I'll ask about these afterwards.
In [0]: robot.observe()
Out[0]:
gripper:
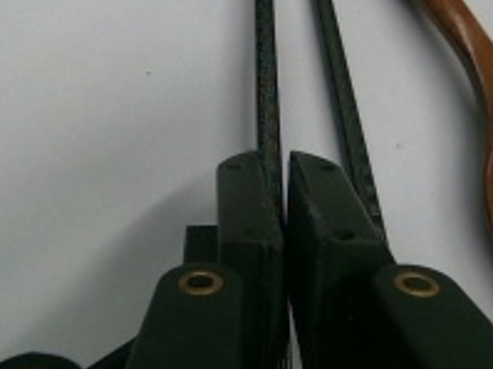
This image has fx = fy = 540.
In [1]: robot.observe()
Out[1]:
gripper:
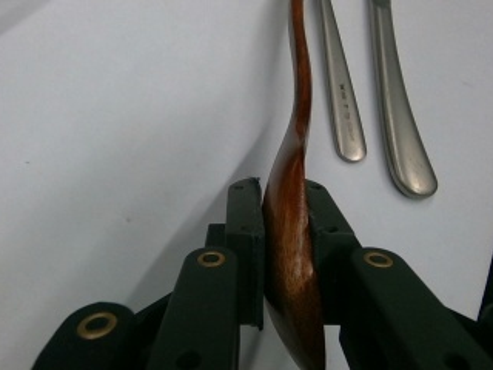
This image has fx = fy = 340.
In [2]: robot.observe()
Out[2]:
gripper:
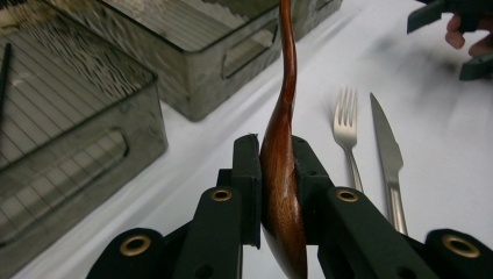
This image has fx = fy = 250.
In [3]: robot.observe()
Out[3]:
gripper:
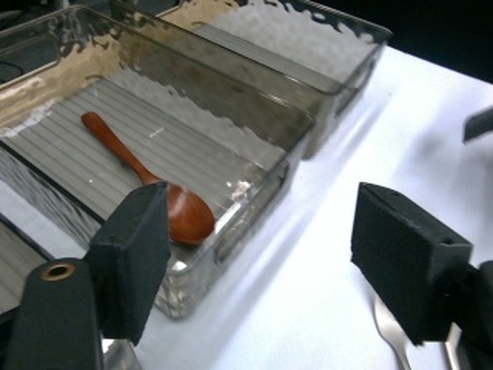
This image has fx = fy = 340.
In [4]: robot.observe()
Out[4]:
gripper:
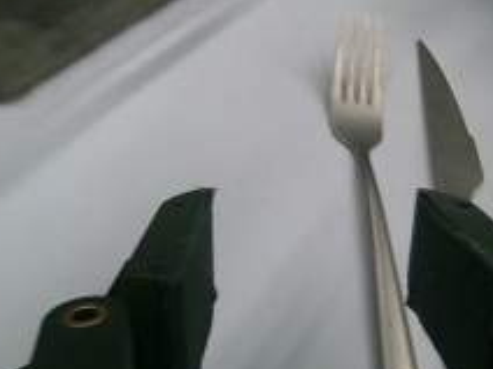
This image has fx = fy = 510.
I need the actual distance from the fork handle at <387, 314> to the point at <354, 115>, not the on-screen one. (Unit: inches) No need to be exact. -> ~4 inches
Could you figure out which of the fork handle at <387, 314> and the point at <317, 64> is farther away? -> the point at <317, 64>
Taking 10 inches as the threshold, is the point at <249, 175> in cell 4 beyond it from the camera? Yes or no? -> no
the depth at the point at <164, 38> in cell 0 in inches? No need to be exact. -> ~6 inches
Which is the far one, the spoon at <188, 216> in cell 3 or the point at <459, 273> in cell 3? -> the spoon at <188, 216> in cell 3
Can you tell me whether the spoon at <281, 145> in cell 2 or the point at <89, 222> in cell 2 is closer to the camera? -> the spoon at <281, 145> in cell 2
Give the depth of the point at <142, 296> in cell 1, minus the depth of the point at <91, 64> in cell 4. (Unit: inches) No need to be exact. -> -5 inches
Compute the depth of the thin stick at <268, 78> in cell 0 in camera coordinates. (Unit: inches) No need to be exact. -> ~5 inches
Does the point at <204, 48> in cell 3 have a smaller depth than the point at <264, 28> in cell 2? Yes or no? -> no
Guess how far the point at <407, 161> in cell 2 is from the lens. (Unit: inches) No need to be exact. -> ~9 inches
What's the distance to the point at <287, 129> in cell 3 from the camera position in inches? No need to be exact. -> ~10 inches
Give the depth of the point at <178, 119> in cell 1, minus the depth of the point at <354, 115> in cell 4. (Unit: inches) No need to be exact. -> -3 inches
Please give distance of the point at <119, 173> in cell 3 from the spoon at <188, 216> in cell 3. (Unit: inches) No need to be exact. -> ~3 inches
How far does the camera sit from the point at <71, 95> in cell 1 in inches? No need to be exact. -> ~6 inches
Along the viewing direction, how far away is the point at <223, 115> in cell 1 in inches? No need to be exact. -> ~6 inches
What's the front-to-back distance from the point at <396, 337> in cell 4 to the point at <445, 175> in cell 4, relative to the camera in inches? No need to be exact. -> ~2 inches
